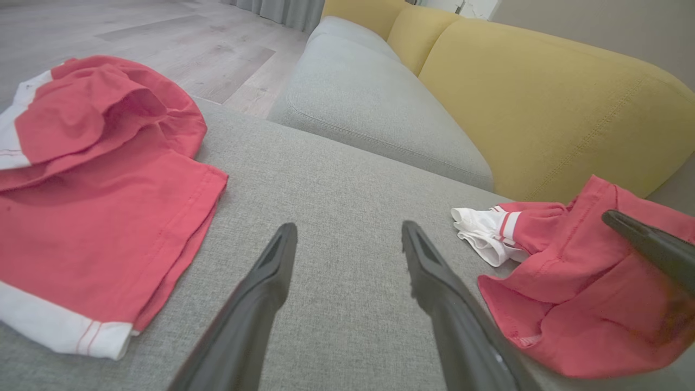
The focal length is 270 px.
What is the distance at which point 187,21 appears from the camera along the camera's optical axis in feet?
6.130

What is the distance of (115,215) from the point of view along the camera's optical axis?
0.163 meters

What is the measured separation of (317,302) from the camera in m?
0.176

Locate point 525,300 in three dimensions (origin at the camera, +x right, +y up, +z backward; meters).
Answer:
(0.152, -0.079, -0.222)

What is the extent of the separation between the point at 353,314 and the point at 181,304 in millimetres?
104

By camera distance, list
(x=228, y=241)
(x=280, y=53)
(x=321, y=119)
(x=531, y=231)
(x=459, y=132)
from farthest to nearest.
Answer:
(x=280, y=53), (x=459, y=132), (x=321, y=119), (x=531, y=231), (x=228, y=241)

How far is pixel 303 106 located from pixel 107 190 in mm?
424

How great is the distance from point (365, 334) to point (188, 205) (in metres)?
0.153

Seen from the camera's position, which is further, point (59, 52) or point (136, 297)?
point (59, 52)

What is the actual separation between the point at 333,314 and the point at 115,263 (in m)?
0.130

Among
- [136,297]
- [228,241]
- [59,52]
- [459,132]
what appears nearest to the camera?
[136,297]

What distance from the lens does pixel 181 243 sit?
0.550ft

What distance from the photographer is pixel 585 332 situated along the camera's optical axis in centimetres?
20.0

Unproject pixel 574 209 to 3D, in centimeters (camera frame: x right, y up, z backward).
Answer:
(21.0, -0.2, -23.8)

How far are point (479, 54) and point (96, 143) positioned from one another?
114.4 cm

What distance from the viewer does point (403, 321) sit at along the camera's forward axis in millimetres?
187

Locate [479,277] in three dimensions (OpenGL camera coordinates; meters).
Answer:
(0.120, -0.064, -0.238)

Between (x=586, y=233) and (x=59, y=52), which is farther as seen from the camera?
(x=59, y=52)

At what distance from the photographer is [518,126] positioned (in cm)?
68.0

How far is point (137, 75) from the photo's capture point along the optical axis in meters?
0.224

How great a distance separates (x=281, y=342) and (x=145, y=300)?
0.076m

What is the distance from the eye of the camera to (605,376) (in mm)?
188

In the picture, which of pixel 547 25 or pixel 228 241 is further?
pixel 547 25
